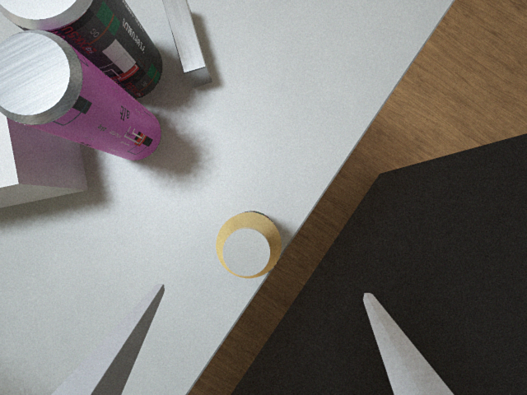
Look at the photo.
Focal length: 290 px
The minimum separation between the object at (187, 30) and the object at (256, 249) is 13.4 cm.
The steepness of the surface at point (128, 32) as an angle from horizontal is 90 deg.
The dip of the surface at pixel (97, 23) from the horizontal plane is 90 deg.
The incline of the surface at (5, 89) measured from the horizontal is 0 deg.
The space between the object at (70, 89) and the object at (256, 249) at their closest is 10.3 cm.
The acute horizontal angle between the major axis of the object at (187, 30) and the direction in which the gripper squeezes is 71 deg.
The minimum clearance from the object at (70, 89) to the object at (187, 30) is 4.6 cm.
